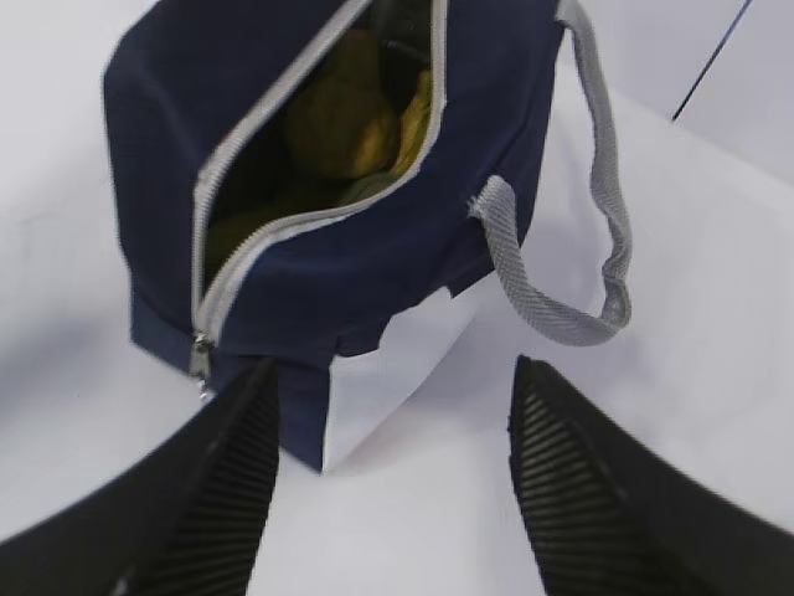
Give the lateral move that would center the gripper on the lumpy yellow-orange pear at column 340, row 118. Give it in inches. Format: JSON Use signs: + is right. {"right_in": -1.1}
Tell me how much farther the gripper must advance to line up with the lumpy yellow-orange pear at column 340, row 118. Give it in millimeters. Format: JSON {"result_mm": 283}
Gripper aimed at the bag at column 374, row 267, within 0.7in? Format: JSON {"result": true}
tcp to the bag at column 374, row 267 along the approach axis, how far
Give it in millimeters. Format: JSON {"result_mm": 80}
